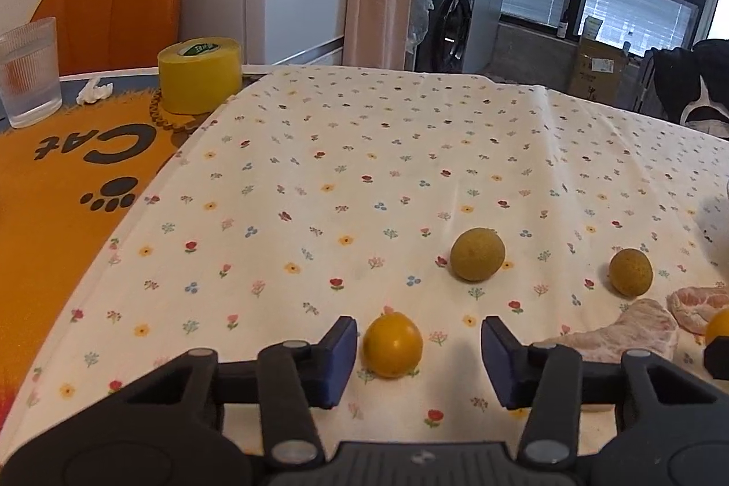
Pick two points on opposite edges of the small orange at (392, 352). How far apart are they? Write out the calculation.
Actual span: about 2.7 cm
Edge pixels: (392, 311), (392, 379)
Span in the image = 379 - 311 = 68 px
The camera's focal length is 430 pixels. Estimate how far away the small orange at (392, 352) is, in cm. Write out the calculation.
Depth = focal length * actual span / span in the image = 430 * 2.7 / 68 = 17.1 cm
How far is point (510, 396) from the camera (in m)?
0.10
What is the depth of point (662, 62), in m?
1.03
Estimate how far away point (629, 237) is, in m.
0.27
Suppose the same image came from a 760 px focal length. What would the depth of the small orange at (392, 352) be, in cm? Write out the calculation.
Depth = focal length * actual span / span in the image = 760 * 2.7 / 68 = 30.2 cm
